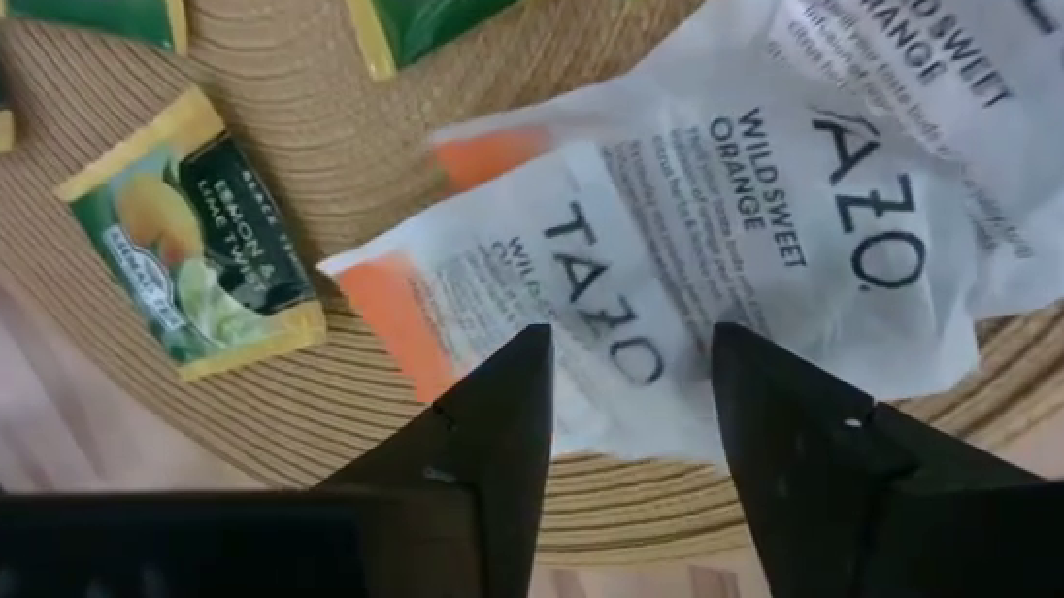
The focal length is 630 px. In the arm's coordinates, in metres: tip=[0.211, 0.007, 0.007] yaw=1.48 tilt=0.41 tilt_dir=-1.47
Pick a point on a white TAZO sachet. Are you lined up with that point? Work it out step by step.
White TAZO sachet: pixel (696, 265)
Where the gripper would land: (665, 326)
Error right in the picture ≈ 0.005 m
Error up in the picture ≈ 0.014 m
Picture right, in the arm's axes = (cos(yaw), sin(yaw)) = (cos(1.48), sin(1.48)) = (0.091, 0.996)
Picture up, in the arm's axes = (-sin(yaw), cos(yaw)) = (-0.996, 0.091)
Move = error right × picture right + error up × picture up = 0.005 × (0.091, 0.996) + 0.014 × (-0.996, 0.091) = (-0.013, 0.006) m
Target = tip + move = (0.211, 0.007) + (-0.013, 0.006) = (0.198, 0.013) m
Distance to move = √((-0.013)² + 0.006²) = 0.014 m
Lined up (within 0.02 m)? 0.014 < 0.02, so yes
